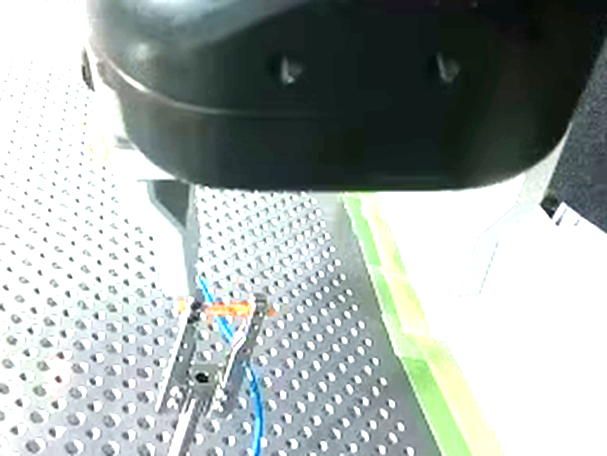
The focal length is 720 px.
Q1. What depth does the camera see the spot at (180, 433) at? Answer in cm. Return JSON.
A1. {"answer_cm": 30.5}

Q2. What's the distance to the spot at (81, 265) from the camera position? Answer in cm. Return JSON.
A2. {"answer_cm": 51.8}

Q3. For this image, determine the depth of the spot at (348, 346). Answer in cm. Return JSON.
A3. {"answer_cm": 53.4}

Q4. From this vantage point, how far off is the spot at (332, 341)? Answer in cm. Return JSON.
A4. {"answer_cm": 53.3}

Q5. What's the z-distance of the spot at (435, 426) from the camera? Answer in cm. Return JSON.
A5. {"answer_cm": 49.2}

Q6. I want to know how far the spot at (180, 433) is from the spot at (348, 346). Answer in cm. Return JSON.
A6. {"answer_cm": 24.4}

